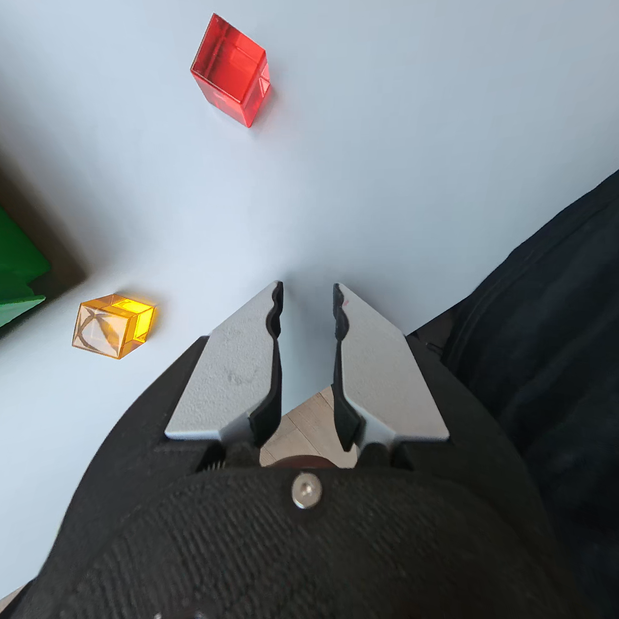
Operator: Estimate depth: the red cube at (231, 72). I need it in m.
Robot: Approx. 0.11 m.
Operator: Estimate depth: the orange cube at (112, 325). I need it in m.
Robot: Approx. 0.13 m.
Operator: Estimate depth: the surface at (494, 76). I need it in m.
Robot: Approx. 0.14 m.
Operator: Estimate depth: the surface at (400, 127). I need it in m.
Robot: Approx. 0.14 m.
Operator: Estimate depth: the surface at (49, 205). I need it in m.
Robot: Approx. 0.14 m.
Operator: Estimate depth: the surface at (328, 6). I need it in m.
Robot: Approx. 0.13 m.
